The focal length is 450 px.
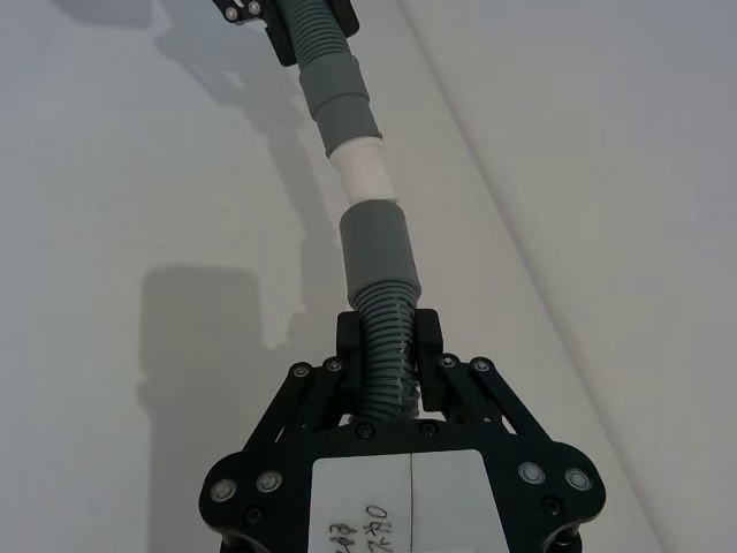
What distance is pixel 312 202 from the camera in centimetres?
30.8

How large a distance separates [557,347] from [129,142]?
38.3cm

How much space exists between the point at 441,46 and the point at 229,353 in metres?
0.44

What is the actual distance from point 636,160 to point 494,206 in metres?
0.13

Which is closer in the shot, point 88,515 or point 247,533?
point 247,533

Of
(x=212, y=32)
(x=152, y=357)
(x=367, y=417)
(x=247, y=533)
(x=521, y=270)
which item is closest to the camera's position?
(x=247, y=533)

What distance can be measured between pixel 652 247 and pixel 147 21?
16.80 inches

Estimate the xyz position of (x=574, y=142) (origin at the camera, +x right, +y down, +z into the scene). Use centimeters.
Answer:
(19.8, -13.1, 43.8)

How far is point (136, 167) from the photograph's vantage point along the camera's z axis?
245 millimetres

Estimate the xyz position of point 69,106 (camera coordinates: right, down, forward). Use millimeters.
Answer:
(-161, -91, 239)

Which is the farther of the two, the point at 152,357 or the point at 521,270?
the point at 521,270

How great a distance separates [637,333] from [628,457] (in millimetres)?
117

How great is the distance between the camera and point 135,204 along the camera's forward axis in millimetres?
237

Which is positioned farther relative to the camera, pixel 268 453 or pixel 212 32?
pixel 212 32

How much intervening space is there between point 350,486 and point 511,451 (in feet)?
0.13

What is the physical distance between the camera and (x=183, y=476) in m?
0.20

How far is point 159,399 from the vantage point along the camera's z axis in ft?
0.69

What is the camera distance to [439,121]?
1.549ft

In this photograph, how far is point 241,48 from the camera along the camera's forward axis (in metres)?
0.33

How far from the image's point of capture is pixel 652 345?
0.40 meters

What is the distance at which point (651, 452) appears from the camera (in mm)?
407

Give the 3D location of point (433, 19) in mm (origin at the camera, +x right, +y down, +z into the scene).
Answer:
(72, -295, 515)

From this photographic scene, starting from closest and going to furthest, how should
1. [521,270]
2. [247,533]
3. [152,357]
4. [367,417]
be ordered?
[247,533] < [367,417] < [152,357] < [521,270]
